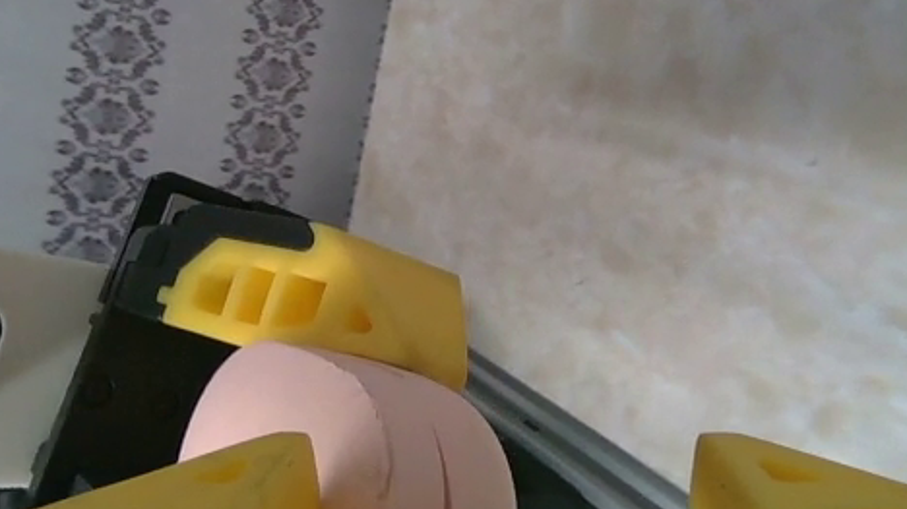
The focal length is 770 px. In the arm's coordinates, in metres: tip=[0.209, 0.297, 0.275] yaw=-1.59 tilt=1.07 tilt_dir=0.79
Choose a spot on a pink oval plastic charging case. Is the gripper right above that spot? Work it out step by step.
Pink oval plastic charging case: at (376, 453)
Where the gripper would land: right of the picture
Gap right in the picture ~ -0.010 m
Gap up in the picture ~ 0.002 m
Picture right, in the arm's axes = (cos(yaw), sin(yaw)) = (cos(-1.59), sin(-1.59)) = (-0.019, -1.000)
Picture up, in the arm's axes = (-sin(yaw), cos(yaw)) = (1.000, -0.019)
Move = gap right * picture right + gap up * picture up = -0.010 * (-0.019, -1.000) + 0.002 * (1.000, -0.019) = (0.002, 0.010) m
Target = tip + move = (0.209, 0.297) + (0.002, 0.010) = (0.211, 0.307) m
Length of the move = sqrt(0.002**2 + 0.010**2) = 0.010 m
Lined up (within 0.02 m)? 0.010 < 0.02, so yes
